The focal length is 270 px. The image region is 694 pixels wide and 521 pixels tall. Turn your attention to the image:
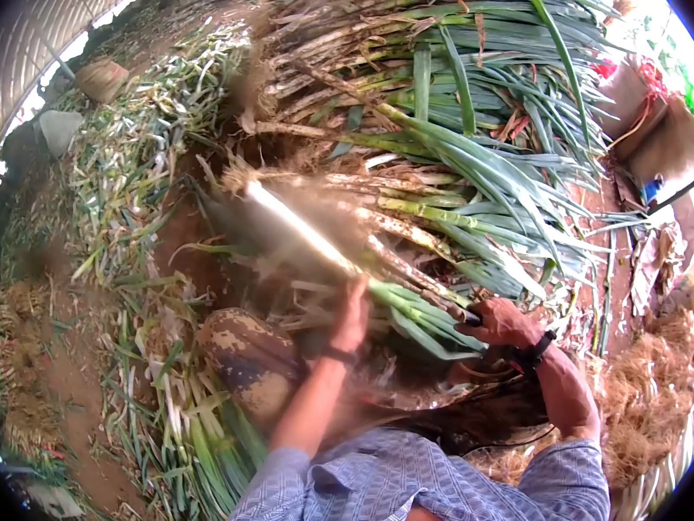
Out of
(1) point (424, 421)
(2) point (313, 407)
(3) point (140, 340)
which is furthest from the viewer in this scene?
(3) point (140, 340)

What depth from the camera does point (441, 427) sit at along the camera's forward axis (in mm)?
406

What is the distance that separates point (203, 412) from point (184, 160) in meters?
1.093

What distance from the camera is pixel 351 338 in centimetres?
46.5

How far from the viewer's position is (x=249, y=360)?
39.5 centimetres

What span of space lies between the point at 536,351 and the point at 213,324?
0.515 metres

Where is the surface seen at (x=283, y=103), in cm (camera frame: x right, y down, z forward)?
(-14.9, -36.9, 53.7)

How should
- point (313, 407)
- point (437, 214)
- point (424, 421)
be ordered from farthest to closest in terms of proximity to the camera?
point (437, 214), point (424, 421), point (313, 407)

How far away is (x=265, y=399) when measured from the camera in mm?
394

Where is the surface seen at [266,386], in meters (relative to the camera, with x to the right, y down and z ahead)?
(-0.135, 0.214, 0.401)

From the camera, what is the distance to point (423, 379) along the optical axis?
2.611ft

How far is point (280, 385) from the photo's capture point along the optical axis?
1.362 feet

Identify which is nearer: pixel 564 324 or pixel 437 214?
pixel 437 214

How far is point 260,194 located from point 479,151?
0.407 m

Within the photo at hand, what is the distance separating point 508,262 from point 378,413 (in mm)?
404

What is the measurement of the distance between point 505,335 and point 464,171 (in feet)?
1.030

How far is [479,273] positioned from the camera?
55.4cm

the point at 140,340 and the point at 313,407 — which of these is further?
the point at 140,340

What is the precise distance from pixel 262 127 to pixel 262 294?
543 millimetres

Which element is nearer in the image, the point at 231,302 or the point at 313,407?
the point at 313,407

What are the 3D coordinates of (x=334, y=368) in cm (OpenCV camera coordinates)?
(-2.2, 18.7, 43.5)

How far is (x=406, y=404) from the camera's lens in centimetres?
76.8

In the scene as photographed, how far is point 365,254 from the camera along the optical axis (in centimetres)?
51.7
